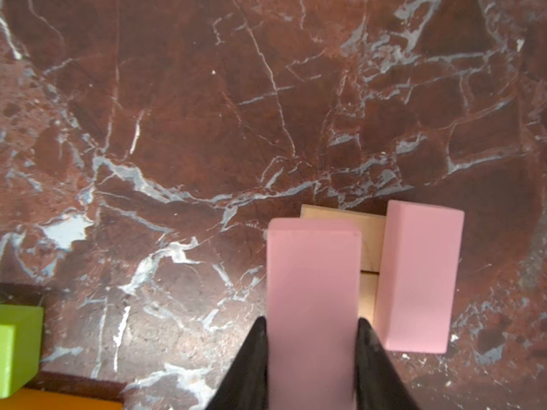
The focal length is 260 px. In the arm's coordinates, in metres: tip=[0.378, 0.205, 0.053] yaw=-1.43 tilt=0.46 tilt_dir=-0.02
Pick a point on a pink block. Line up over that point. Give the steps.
Pink block: at (313, 287)
Going straight down, the gripper lands at: (305, 329)
Gap right in the image ≈ 0.002 m
Gap up in the image ≈ 0.018 m
Image right, in the arm's axes = (cos(yaw), sin(yaw)) = (cos(-1.43), sin(-1.43)) = (0.140, -0.990)
Image up, in the arm's axes = (-sin(yaw), cos(yaw)) = (0.990, 0.140)
Move = gap right · image right + gap up · image up = 0.002 · (0.140, -0.990) + 0.018 · (0.990, 0.140) = (0.018, 0.001) m
Target = tip + move = (0.378, 0.205) + (0.018, 0.001) = (0.396, 0.206) m
Length of the move = √(0.018² + 0.001²) = 0.018 m
Already lined up (within 0.02 m)? 0.018 < 0.02, so yes
